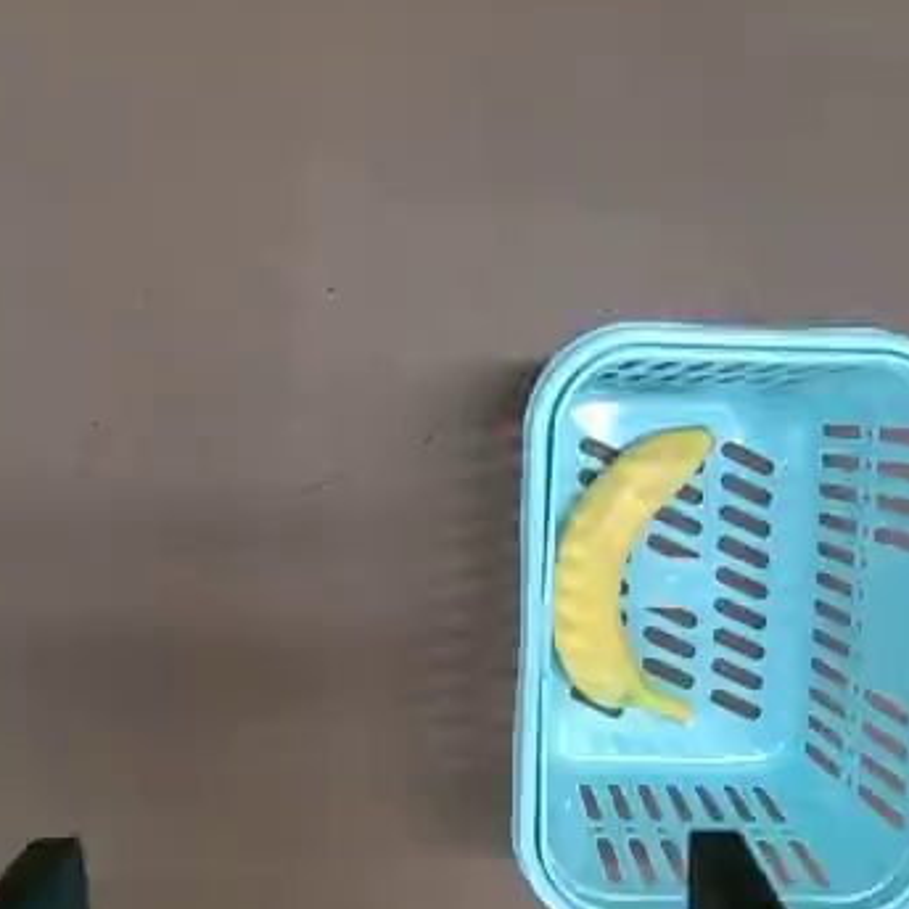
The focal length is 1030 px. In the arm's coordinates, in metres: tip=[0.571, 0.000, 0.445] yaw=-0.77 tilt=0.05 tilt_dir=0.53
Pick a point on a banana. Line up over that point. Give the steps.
Banana: at (611, 516)
Going straight down, the gripper lands at: (430, 528)
Gap right in the picture ≈ 0.099 m
Gap up in the picture ≈ 0.008 m
Picture right, in the arm's axes = (cos(yaw), sin(yaw)) = (cos(-0.77), sin(-0.77)) = (0.718, -0.696)
Picture up, in the arm's axes = (-sin(yaw), cos(yaw)) = (0.696, 0.718)
Move = gap right * picture right + gap up * picture up = 0.099 * (0.718, -0.696) + 0.008 * (0.696, 0.718) = (0.077, -0.063) m
New position = tip + move = (0.571, 0.000) + (0.077, -0.063) = (0.648, -0.063) m
Distance to move = sqrt(0.077^2 + (-0.063)^2) = 0.099 m
Lined up before the move (within 0.02 m)? 0.099 >= 0.02, so no
